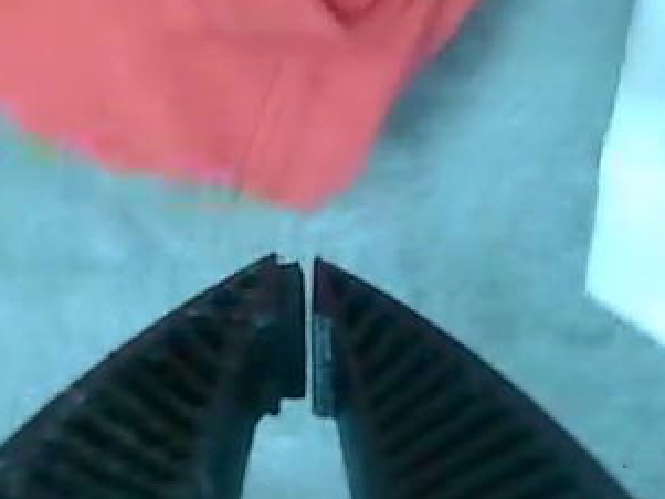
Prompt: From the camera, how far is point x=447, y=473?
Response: 9.8 centimetres

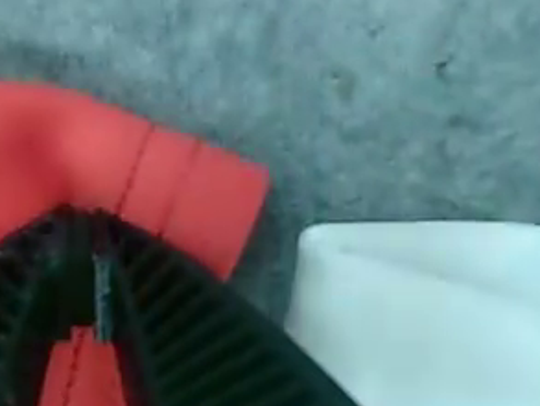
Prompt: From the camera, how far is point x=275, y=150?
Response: 12.6 centimetres

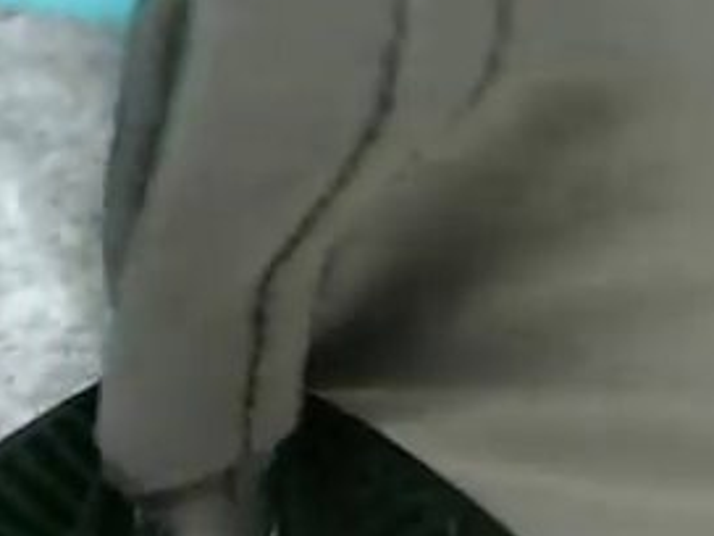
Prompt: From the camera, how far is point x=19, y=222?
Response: 9.5 centimetres

